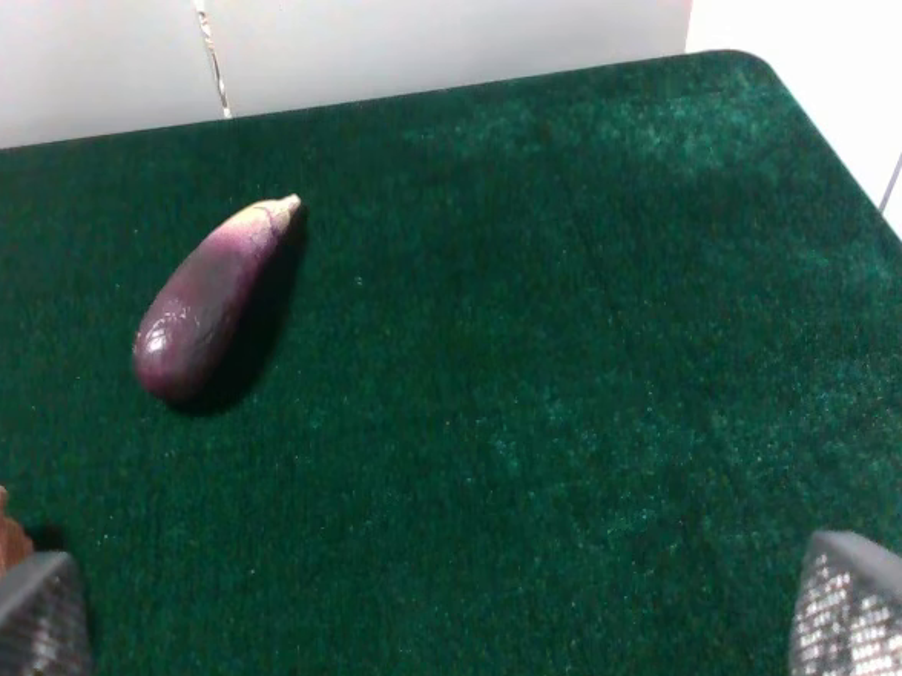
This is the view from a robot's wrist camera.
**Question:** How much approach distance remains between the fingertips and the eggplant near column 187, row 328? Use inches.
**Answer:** 13.7 in.

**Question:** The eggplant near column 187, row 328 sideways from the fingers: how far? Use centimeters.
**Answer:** 11.6 cm left.

